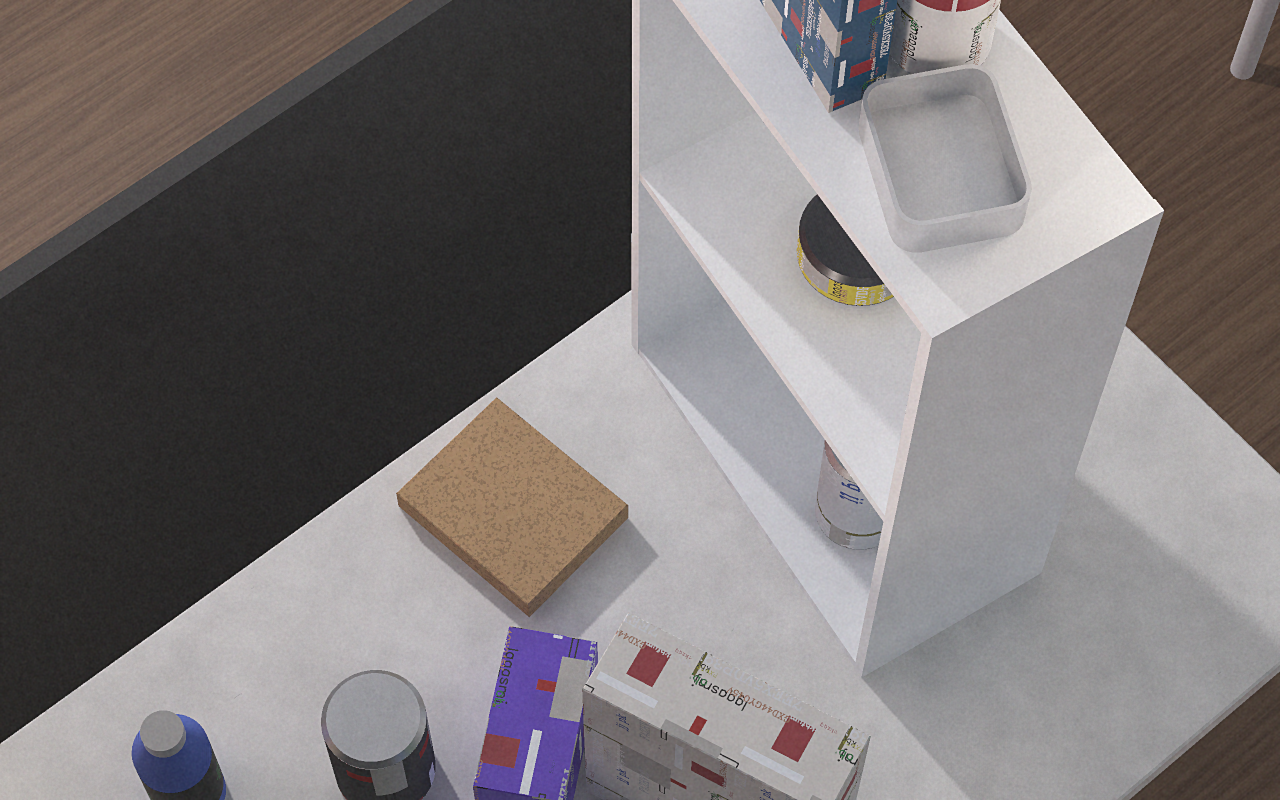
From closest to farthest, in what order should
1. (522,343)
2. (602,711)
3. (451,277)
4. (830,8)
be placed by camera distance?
(830,8), (602,711), (451,277), (522,343)

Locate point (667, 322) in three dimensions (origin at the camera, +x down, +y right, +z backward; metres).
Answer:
(-0.061, 0.022, -2.124)

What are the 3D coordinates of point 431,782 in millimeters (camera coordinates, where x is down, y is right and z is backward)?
(280, -153, -1967)

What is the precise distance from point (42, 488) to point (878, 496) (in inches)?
32.41

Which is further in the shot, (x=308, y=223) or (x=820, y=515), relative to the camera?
(x=308, y=223)

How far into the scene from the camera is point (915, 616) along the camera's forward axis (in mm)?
1965

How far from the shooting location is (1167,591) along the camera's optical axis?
2.05 metres

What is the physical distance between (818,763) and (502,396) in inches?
19.17

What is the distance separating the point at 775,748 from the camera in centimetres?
177.0

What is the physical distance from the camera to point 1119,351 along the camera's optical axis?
214.3 cm

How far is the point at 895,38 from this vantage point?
63.23 inches

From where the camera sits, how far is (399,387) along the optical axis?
2598 millimetres

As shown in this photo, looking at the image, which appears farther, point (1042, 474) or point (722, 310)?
point (722, 310)

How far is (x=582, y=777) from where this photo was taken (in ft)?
6.49

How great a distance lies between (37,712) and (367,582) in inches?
26.20

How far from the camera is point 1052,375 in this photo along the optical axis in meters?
1.71

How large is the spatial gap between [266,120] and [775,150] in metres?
0.43
